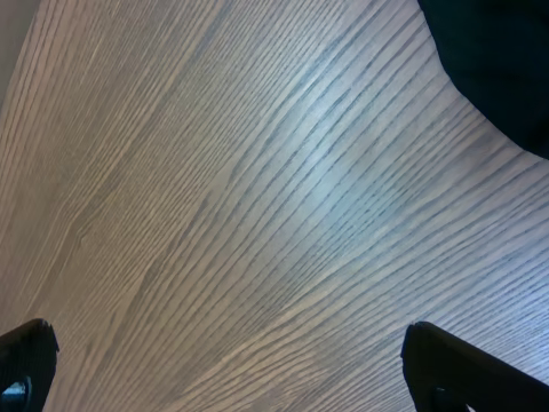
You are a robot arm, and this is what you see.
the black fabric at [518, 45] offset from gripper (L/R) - 17.0 centimeters to the right
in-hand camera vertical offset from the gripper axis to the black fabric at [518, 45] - 6.7 centimeters up
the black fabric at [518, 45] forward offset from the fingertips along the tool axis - 16.5 centimeters
